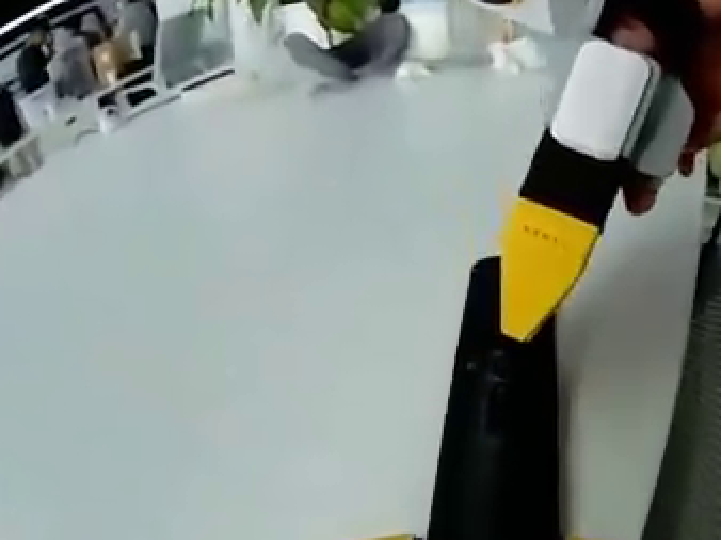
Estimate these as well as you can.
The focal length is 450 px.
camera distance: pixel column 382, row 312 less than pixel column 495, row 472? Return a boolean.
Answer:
False
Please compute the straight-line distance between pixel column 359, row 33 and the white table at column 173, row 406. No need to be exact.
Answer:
60 cm.
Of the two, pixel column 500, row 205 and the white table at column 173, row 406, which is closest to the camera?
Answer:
The white table at column 173, row 406.
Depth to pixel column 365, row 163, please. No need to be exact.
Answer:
35 cm.
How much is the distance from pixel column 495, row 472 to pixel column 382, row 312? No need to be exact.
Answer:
10 cm.
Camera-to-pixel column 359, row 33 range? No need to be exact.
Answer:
62 cm.
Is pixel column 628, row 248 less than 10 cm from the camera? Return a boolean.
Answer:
False
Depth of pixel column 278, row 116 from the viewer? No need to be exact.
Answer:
52 cm.
